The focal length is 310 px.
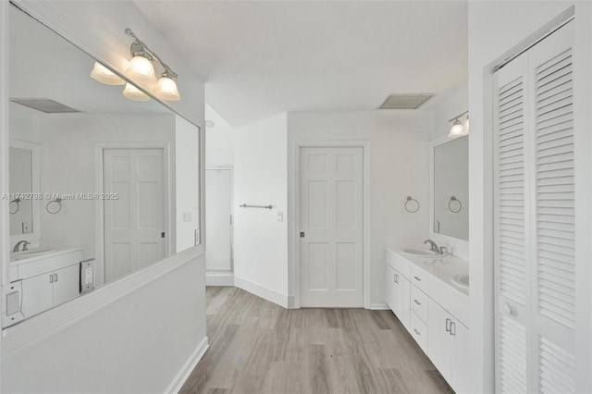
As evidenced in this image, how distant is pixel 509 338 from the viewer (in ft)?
4.72

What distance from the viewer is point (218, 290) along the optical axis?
180 inches

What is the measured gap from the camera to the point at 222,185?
486 centimetres

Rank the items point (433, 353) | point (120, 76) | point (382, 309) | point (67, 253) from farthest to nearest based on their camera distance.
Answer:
1. point (382, 309)
2. point (433, 353)
3. point (120, 76)
4. point (67, 253)

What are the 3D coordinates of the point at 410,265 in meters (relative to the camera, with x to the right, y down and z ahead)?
(1.10, 0.67, 2.96)

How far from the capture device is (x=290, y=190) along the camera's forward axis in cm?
383

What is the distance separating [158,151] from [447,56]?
2168 millimetres

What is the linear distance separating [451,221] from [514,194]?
190 cm

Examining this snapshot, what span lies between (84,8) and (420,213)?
3.62 m

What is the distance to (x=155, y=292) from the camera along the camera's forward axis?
189 cm

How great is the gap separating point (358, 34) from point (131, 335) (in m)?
2.22

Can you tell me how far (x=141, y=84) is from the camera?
1.70 m

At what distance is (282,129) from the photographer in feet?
12.7

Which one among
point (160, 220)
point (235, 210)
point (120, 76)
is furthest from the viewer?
point (235, 210)

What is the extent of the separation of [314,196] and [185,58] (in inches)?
85.3

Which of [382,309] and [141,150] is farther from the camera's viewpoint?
[382,309]

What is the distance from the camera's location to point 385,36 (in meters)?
2.00

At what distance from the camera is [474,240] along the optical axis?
1.64 m

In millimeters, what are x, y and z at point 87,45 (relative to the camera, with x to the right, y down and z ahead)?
(-885, -642, 1298)

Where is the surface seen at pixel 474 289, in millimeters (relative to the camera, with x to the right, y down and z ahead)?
(956, 491, 1633)

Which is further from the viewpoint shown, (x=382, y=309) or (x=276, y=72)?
(x=382, y=309)

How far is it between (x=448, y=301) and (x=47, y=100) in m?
2.50

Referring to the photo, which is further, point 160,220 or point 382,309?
point 382,309
